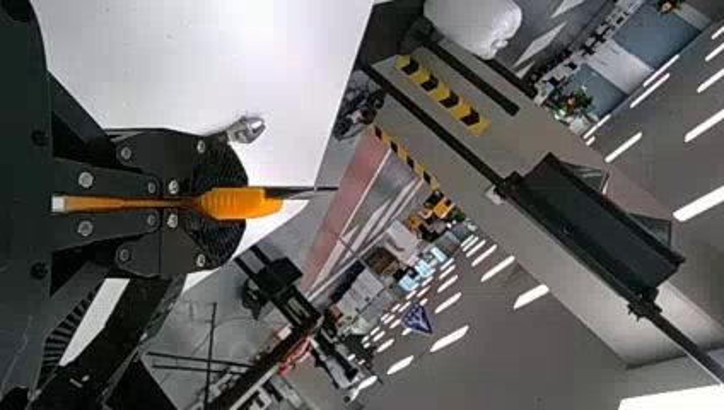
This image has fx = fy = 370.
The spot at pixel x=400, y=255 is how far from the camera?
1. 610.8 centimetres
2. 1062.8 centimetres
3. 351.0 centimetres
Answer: 2
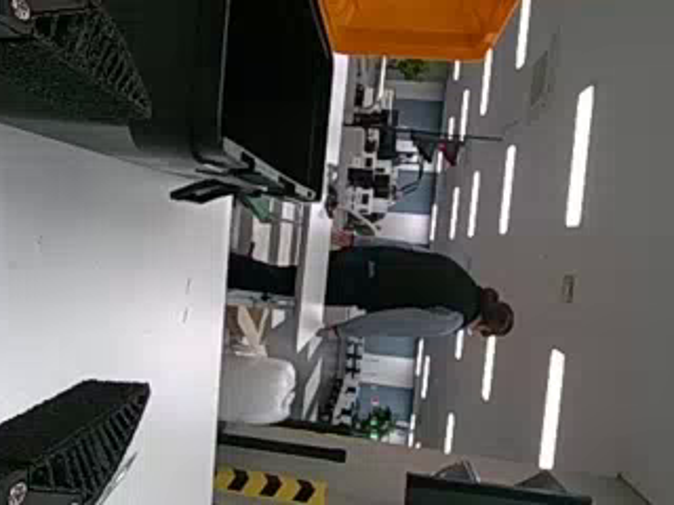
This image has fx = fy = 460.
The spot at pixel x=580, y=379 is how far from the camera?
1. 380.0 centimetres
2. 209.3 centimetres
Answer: 1
